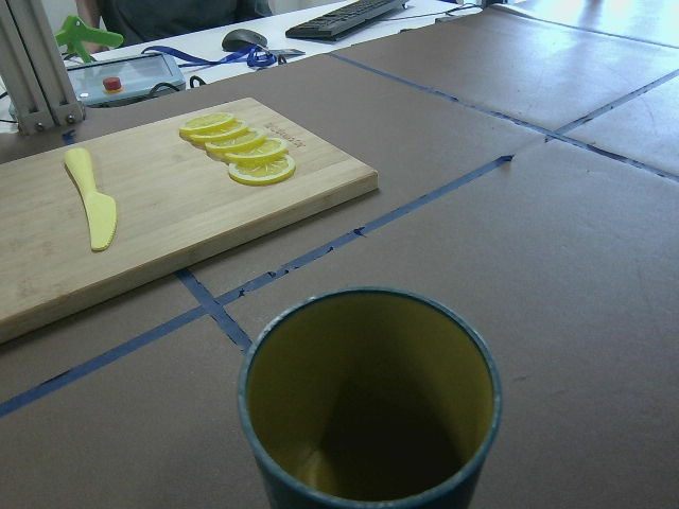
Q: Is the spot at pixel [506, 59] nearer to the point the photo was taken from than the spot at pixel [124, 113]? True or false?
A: false
